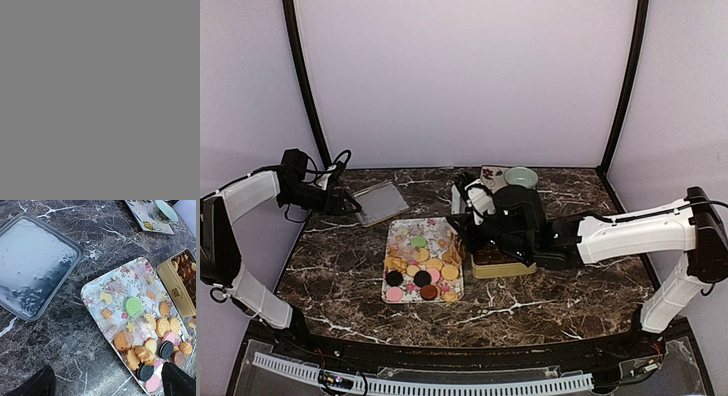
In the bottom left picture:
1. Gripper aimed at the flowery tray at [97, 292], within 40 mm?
yes
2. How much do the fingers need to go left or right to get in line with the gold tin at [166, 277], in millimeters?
right: 164 mm
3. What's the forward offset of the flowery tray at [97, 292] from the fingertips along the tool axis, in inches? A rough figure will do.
approximately 8 in
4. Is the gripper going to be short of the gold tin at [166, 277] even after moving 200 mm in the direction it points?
yes
